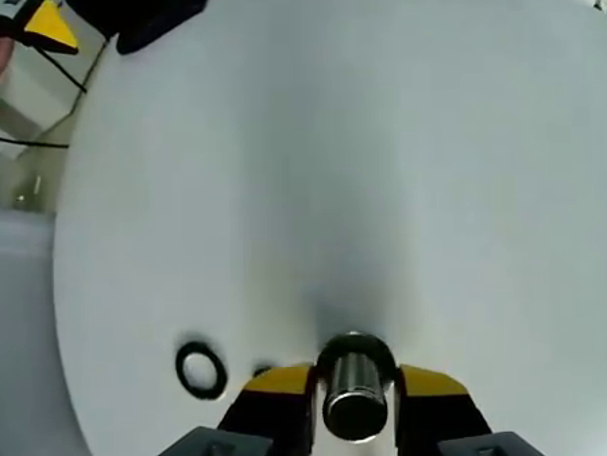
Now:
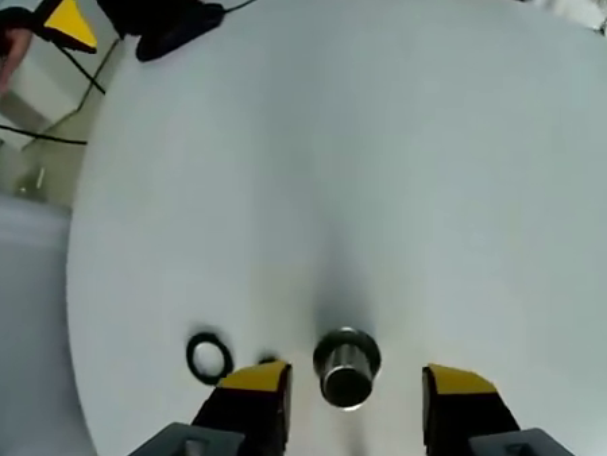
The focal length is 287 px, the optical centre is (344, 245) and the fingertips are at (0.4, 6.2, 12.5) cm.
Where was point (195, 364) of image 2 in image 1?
[186, 376]
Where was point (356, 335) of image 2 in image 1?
[365, 339]
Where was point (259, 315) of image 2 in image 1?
[252, 321]
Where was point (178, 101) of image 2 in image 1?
[159, 92]
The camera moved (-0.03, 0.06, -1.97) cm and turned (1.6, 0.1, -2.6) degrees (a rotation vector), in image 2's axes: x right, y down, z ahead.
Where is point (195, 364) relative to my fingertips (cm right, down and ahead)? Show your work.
Same point in image 1: (186, 376)
Lens distortion: too large to triangulate
Depth by eye ≈ 15.4 cm
Right of the camera ≈ -9.5 cm
Down from the camera ≈ 7.6 cm
Offset = (right, down, depth) - fingertips = (-9.5, 7.6, 15.4) - (0.4, 6.2, 12.5) = (-9.9, 1.4, 2.9) cm
Between the fingers? no
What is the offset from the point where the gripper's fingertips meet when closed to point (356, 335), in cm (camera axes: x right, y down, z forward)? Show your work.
Same point in image 1: (365, 339)
Lens distortion: small
Without the rotation = (365, 339) rotated by (-1.6, -0.1, 2.6) degrees = (360, 349)
Disparity in y = 349 - 335 = 14 px
Pixels from centre = 349 - 245 = 104 px
Depth = (focal length × move down - pixels from centre × move ahead) / disparity = (287 × 0.06 - 104 × (-1.97)) / 14 = (17.22 - (-204.88)) / 14 = 222.1 / 14 = 15.9 cm
Right of the camera ≈ 0.7 cm
Down from the camera ≈ 5.2 cm
Offset = (right, down, depth) - fingertips = (0.7, 5.2, 15.9) - (0.4, 6.2, 12.5) = (0.3, -1.0, 3.4) cm
Between the fingers? no
